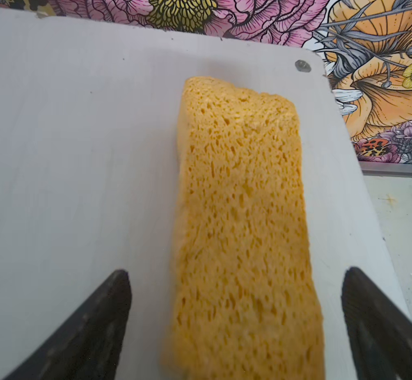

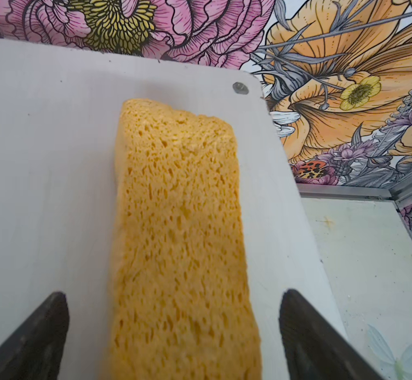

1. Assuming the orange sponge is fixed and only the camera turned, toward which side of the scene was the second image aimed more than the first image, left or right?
Right
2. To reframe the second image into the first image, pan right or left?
Left
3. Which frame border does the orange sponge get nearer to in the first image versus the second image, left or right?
Right
